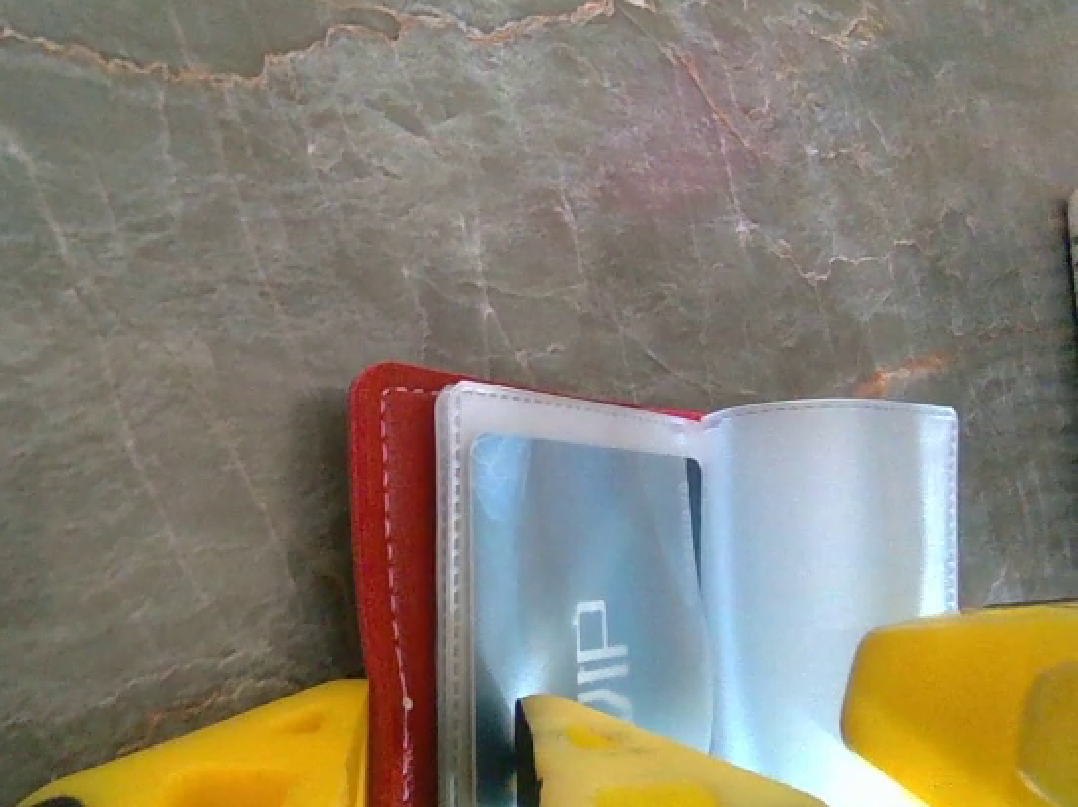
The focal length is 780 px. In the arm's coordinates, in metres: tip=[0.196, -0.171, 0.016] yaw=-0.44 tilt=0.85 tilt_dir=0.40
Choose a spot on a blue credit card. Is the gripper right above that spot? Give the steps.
Blue credit card: pixel (589, 614)
Where the gripper would land: (446, 740)
Offset right in the picture ≈ 0.023 m
Offset up in the picture ≈ 0.014 m
Picture right, in the arm's axes = (cos(yaw), sin(yaw)) = (cos(-0.44), sin(-0.44)) = (0.905, -0.426)
Picture up, in the arm's axes = (-sin(yaw), cos(yaw)) = (0.426, 0.905)
Move = offset right · picture right + offset up · picture up = 0.023 · (0.905, -0.426) + 0.014 · (0.426, 0.905) = (0.027, 0.003) m
Goal = tip + move = (0.196, -0.171) + (0.027, 0.003) = (0.223, -0.168) m
Distance to move = √(0.027² + 0.003²) = 0.027 m
Lined up (within 0.02 m)? 0.027 ≥ 0.02, so no
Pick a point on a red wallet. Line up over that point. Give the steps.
Red wallet: pixel (391, 393)
Where the gripper would land: (446, 740)
Offset right in the picture ≈ -0.008 m
Offset up in the picture ≈ 0.042 m
Picture right, in the arm's axes = (cos(yaw), sin(yaw)) = (cos(-0.44), sin(-0.44)) = (0.905, -0.426)
Picture up, in the arm's axes = (-sin(yaw), cos(yaw)) = (0.426, 0.905)
Move = offset right · picture right + offset up · picture up = -0.008 · (0.905, -0.426) + 0.042 · (0.426, 0.905) = (0.011, 0.041) m
Goal = tip + move = (0.196, -0.171) + (0.011, 0.041) = (0.207, -0.130) m
Distance to move = √(0.011² + 0.041²) = 0.042 m
Lined up before moving (within 0.02 m)? 0.042 ≥ 0.02, so no
